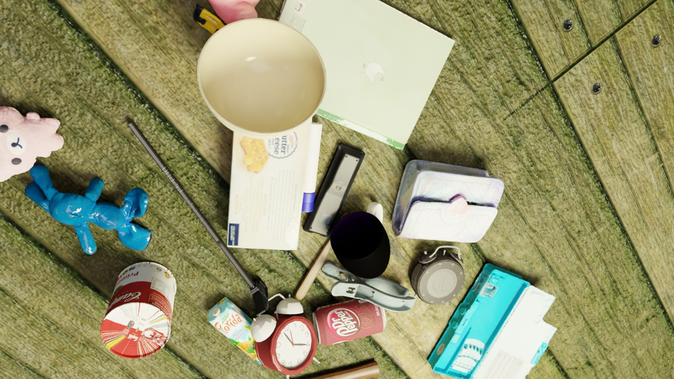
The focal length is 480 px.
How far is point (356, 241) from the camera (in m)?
0.717
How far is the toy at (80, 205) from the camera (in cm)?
64.7
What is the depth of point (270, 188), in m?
0.661
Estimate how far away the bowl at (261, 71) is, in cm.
59.6
